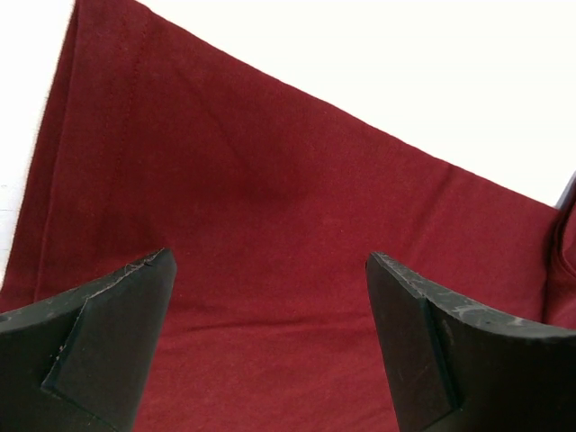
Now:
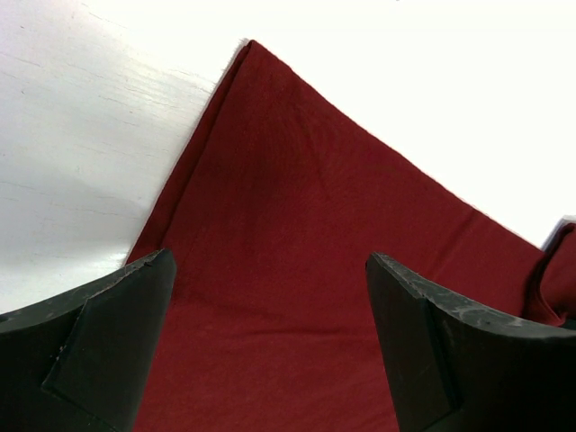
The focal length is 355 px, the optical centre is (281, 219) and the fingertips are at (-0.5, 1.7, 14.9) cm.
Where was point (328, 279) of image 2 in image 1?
[272, 262]
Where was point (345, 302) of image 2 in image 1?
[302, 288]
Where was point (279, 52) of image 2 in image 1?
out of view
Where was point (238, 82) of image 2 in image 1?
[84, 33]
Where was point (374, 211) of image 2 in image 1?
[314, 177]
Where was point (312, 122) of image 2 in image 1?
[199, 75]
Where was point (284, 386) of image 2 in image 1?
[249, 385]
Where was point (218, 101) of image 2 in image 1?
[67, 60]
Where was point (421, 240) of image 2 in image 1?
[387, 208]
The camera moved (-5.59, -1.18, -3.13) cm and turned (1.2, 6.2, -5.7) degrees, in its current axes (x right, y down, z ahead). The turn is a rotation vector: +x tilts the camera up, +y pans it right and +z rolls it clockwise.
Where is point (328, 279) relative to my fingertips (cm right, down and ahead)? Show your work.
In image 1: (272, 262)
Lens distortion: small
Corrected for the turn = (272, 262) rotated by (-1.2, -6.2, 5.7) degrees = (229, 267)
Shift in x = 229 - 328 = -99 px
Pixels from centre = 229 - 281 = -52 px
Depth = (focal length · move right - pixels from centre · move ahead) / shift = (355 · (-5.59) - (-52) · (-3.13)) / (-99) = (-1984.45 - 162.76) / (-99) = -2147.21 / (-99) = 21.7 cm
Right of the camera = (x - centre x) · depth / focal length = (328 - 281) · 21.7 / 355 = 2.9 cm
Down from the camera = (y - centre y) · depth / focal length = (279 - 219) · 21.7 / 355 = 3.7 cm
Offset = (right, down, depth) - fingertips = (2.9, 3.7, 21.7) - (-0.5, 1.7, 14.9) = (3.4, 2.0, 6.8) cm
Between the fingers? no
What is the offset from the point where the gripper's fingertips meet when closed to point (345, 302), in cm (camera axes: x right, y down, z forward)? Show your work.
In image 1: (302, 288)
Lens distortion: small
Corrected for the turn = (302, 288) rotated by (-1.2, -6.2, 5.7) degrees = (256, 296)
Shift in x = 256 - 345 = -89 px
Pixels from centre = 256 - 281 = -25 px
Depth = (focal length · move right - pixels from centre · move ahead) / shift = (355 · (-5.59) - (-25) · (-3.13)) / (-89) = (-1984.45 - 78.25) / (-89) = -2062.7 / (-89) = 23.2 cm
Right of the camera = (x - centre x) · depth / focal length = (345 - 281) · 23.2 / 355 = 4.2 cm
Down from the camera = (y - centre y) · depth / focal length = (302 - 219) · 23.2 / 355 = 5.4 cm
Offset = (right, down, depth) - fingertips = (4.2, 5.4, 23.2) - (-0.5, 1.7, 14.9) = (4.7, 3.7, 8.3) cm
Between the fingers? no
